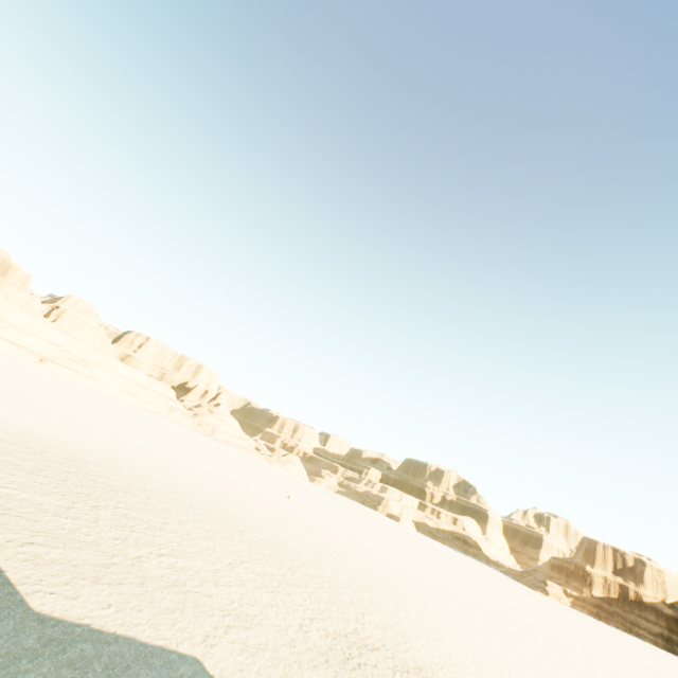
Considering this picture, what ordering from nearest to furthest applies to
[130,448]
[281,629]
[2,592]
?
1. [2,592]
2. [281,629]
3. [130,448]

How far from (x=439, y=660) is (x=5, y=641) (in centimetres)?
1336

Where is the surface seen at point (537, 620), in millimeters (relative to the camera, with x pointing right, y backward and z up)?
(19666, -33562, -27846)

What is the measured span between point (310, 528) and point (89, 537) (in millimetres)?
20697

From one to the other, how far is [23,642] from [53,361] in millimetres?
81926

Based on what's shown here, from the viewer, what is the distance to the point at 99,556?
9.01m

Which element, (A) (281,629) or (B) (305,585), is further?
(B) (305,585)

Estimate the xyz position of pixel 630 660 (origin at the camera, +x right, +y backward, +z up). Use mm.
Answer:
(30240, -35125, -33314)

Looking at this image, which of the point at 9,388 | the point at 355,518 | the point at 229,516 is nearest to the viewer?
the point at 229,516

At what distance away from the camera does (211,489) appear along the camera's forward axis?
80.5 feet

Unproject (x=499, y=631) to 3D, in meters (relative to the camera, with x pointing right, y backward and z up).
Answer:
(10.05, -21.23, -18.35)

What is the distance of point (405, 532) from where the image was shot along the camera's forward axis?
7238cm

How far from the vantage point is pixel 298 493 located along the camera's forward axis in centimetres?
5253

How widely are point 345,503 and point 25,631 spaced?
267ft

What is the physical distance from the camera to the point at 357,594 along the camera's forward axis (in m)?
15.7

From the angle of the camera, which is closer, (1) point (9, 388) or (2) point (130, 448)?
(2) point (130, 448)

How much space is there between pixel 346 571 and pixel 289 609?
9314 mm

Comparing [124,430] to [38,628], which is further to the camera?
[124,430]

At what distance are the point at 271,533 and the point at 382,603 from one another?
7.20 metres

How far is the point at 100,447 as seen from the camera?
21.9 meters

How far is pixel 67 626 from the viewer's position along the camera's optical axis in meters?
6.20

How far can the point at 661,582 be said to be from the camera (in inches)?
2704

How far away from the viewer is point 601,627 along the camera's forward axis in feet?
186
